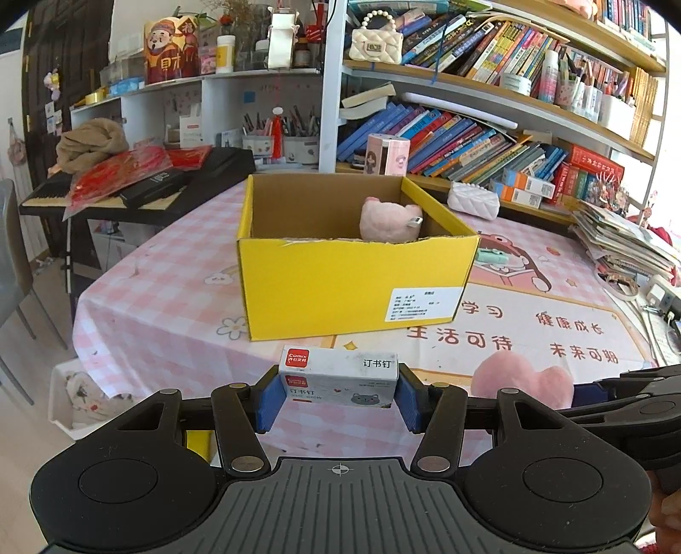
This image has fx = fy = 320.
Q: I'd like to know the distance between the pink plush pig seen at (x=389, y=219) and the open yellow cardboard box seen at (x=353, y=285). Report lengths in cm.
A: Around 12.8 centimeters.
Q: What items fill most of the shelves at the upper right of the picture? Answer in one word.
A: Books
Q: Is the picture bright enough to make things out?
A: Yes, the room is well lit and most things look clear.
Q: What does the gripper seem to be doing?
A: It is holding a small box, perhaps to put it into the open carton on the table.
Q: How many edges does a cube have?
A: A cube has twelve edges.
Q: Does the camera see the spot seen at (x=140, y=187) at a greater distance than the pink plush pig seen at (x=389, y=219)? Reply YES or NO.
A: YES.
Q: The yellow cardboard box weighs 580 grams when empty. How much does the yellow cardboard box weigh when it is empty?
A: The yellow cardboard box weighs 580 grams when empty.
